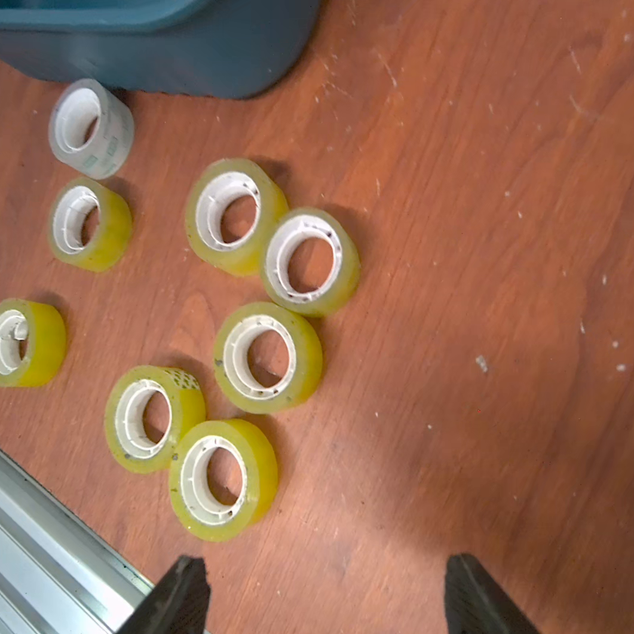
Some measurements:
> I'd like to know the vertical offset, gripper frame, from my fingers' line to the roll near x=101, y=143.
a. up: 9 centimeters
b. down: 9 centimeters
a. up: 9 centimeters
